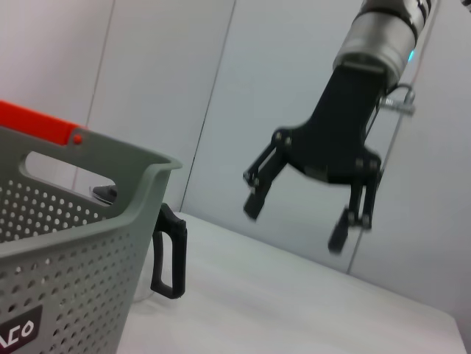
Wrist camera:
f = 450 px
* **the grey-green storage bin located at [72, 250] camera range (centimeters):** 26.1
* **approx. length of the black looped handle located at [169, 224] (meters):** 0.102
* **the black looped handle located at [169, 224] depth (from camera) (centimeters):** 51.0
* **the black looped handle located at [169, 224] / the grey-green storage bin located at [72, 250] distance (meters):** 0.251
